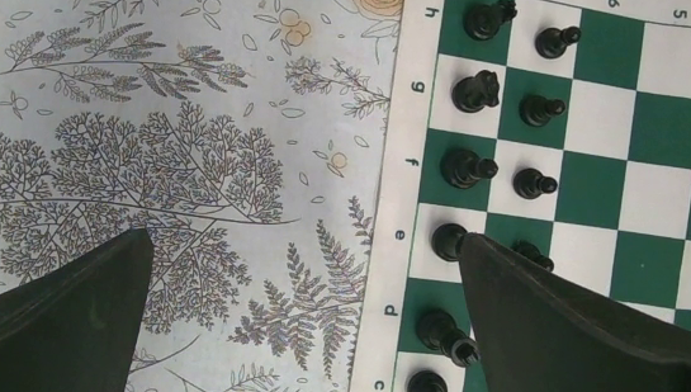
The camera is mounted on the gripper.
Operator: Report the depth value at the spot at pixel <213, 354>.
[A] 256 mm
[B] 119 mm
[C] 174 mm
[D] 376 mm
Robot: [A] 256 mm
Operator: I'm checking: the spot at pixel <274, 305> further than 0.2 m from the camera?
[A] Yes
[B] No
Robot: [A] Yes
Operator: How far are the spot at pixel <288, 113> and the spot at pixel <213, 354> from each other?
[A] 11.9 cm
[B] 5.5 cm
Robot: [A] 11.9 cm
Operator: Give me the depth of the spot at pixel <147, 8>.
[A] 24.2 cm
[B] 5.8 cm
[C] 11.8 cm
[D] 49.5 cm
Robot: [A] 24.2 cm
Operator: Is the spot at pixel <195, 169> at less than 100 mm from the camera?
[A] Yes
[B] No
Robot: [B] No
